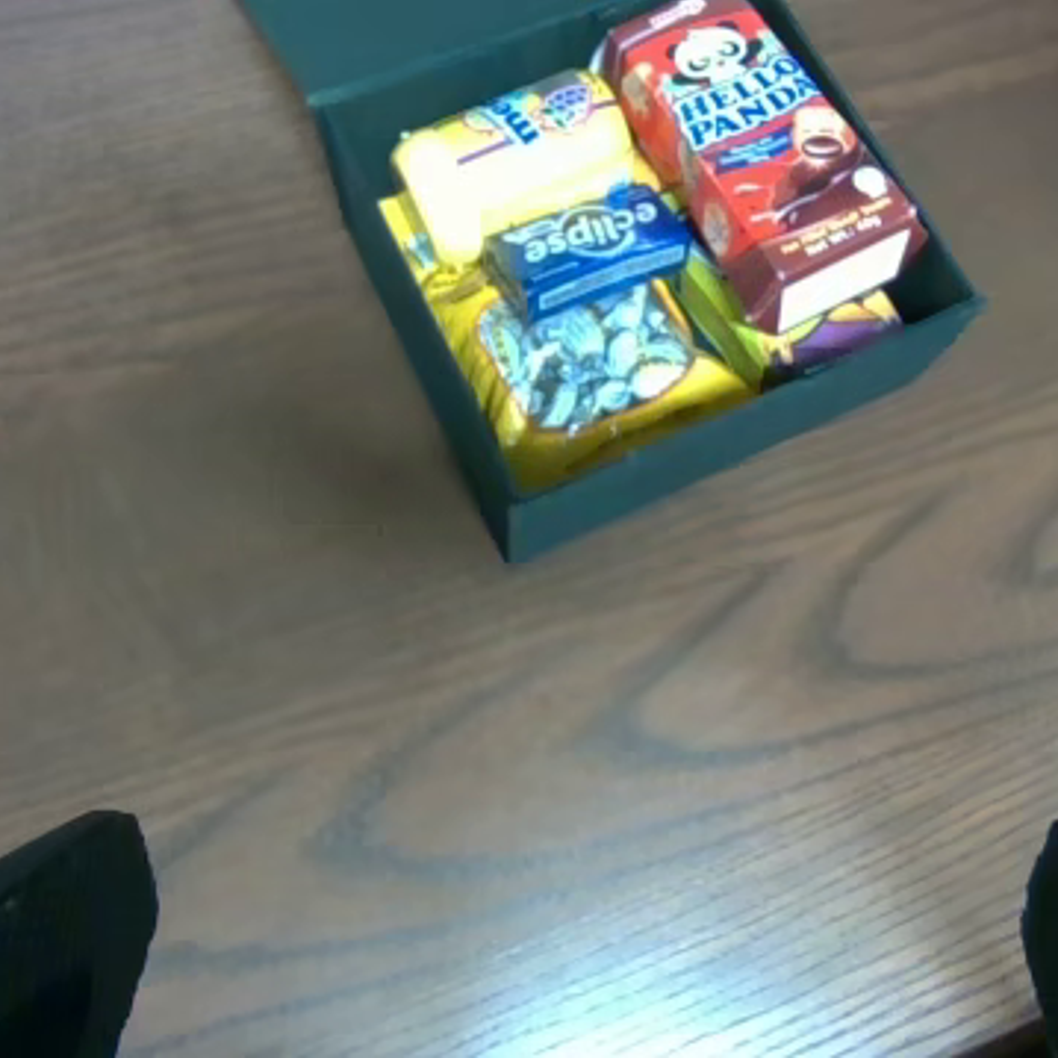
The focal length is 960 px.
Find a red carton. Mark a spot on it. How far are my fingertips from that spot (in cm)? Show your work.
Where the fingertips would meet: at (574, 868), depth ≈ 9.5 cm
Red carton: at (800, 207), depth ≈ 34.8 cm
Forward = object depth - fingertip depth = 34.8 - 9.5 = 25.3 cm
Right of the fingertips ≈ 8.0 cm
Down from the fingertips ≈ -15.1 cm
Straight-line distance = sqrt(forward^2 + right^2 + down^2) = sqrt(25.3^2 + 8.0^2 + (-15.1)^2) = 30.5 cm
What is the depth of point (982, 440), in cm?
43.3
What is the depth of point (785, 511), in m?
0.42
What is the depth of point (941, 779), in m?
0.39
